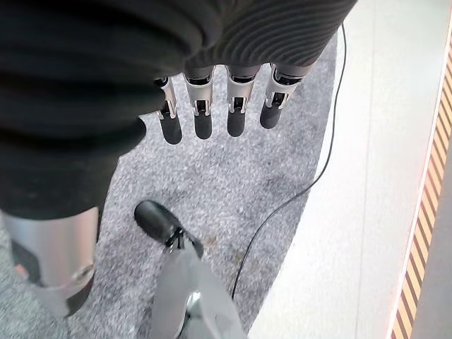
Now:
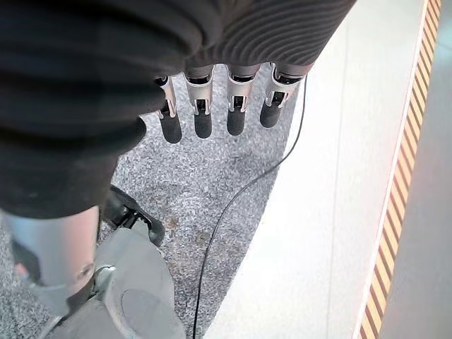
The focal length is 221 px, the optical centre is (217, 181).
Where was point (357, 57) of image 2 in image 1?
[384, 84]
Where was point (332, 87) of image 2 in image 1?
[360, 114]
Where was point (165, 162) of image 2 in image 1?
[205, 183]
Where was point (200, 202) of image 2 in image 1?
[235, 222]
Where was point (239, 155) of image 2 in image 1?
[272, 178]
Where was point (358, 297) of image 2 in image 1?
[385, 323]
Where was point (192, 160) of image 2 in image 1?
[229, 182]
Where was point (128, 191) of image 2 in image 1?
[172, 210]
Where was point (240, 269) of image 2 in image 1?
[272, 289]
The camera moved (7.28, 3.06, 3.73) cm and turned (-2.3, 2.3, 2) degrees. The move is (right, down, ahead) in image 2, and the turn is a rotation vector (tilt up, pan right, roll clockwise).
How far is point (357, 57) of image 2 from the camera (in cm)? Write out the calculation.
Same point in image 1: (384, 84)
Lens distortion: small
Without the rotation = (384, 84) rotated by (2.3, -2.3, -2) degrees = (370, 71)
Shift in y = 71 − 57 = 14 px
Pixels from centre = 71 − 181 = -110 px
Depth = (focal length × move down − pixels from centre × move ahead) ÷ shift = (221 × 3.06 − (-110) × 3.73) ÷ 14 = (676.26 − (-410.3)) ÷ 14 = 1086.56 ÷ 14 = 77.6 cm
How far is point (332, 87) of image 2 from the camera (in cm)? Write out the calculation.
Same point in image 1: (360, 114)
Lens distortion: small
Without the rotation = (360, 114) rotated by (2.3, -2.3, -2) degrees = (347, 101)
Shift in x = 347 − 332 = 15 px
Pixels from centre = 347 − 217 = 130 px
Depth = (focal length × move right − pixels from centre × move ahead) ÷ shift = (221 × 7.28 − 130 × 3.73) ÷ 15 = (1608.88 − 484.9) ÷ 15 = 1123.98 ÷ 15 = 74.9 cm
